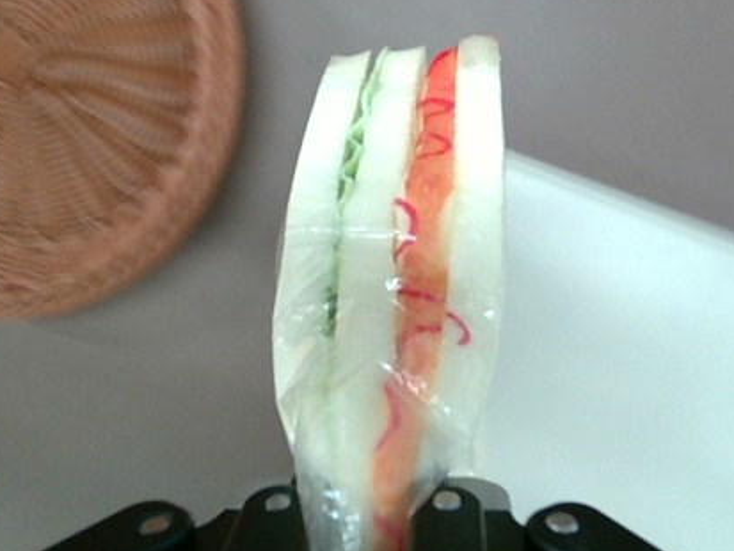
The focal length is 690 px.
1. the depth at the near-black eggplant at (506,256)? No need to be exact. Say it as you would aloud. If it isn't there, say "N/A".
N/A
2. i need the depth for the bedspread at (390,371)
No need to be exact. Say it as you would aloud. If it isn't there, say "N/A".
N/A
